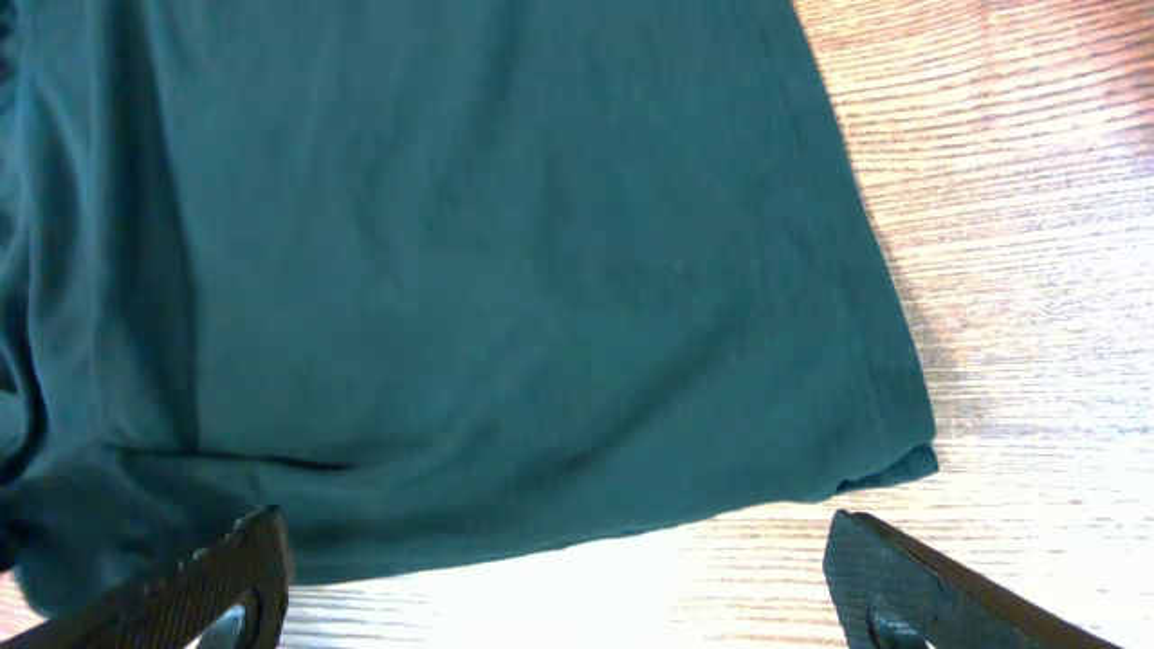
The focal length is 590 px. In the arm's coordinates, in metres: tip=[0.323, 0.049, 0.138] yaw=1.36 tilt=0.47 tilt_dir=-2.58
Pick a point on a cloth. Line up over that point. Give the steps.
Cloth: at (446, 289)
Spot straight below the gripper: (696, 375)
Gap right in the image ≈ -0.116 m
Gap up in the image ≈ 0.032 m
Image right, in the arm's axes = (cos(yaw), sin(yaw)) = (cos(1.36), sin(1.36)) = (0.209, 0.978)
Image up, in the arm's axes = (-sin(yaw), cos(yaw)) = (-0.978, 0.209)
Move = gap right * image right + gap up * image up = -0.116 * (0.209, 0.978) + 0.032 * (-0.978, 0.209) = (-0.056, -0.107) m
Target = tip + move = (0.323, 0.049) + (-0.056, -0.107) = (0.267, -0.058) m
Distance to move = sqrt((-0.056)^2 + (-0.107)^2) = 0.121 m
Lined up before moving (within 0.02 m)? 0.121 >= 0.02, so no
